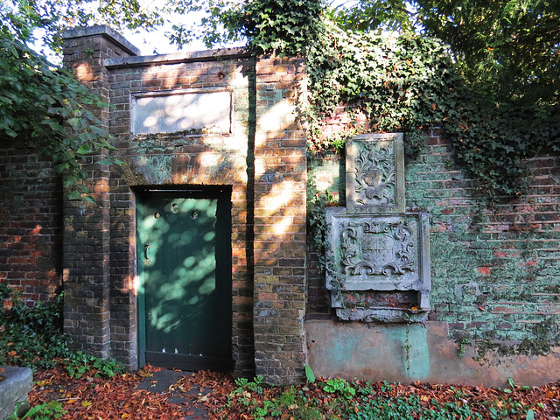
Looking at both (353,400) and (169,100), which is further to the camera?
(169,100)

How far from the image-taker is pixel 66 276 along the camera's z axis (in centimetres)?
404

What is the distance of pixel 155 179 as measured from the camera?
3895 mm

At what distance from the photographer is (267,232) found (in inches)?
140

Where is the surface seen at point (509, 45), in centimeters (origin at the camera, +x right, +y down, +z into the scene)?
(256, -183, 370)

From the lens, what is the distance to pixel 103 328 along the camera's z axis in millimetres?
3924

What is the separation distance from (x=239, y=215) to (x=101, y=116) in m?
2.06

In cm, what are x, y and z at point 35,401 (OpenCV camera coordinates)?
(-239, 187, 325)

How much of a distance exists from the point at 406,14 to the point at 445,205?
482 cm

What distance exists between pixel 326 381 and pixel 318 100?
3.08m

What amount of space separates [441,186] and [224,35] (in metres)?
7.41

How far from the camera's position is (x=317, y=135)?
3771mm

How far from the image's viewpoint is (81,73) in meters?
4.05

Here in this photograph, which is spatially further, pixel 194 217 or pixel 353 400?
pixel 194 217

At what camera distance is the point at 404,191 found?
357 cm

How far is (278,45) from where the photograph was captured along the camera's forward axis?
3529mm

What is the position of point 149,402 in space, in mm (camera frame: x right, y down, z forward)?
(-1325, 1954, 3365)

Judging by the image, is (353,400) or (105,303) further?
(105,303)

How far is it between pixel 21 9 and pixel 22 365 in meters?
5.27

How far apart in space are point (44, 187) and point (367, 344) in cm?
444

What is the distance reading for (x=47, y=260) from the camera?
4.33 meters
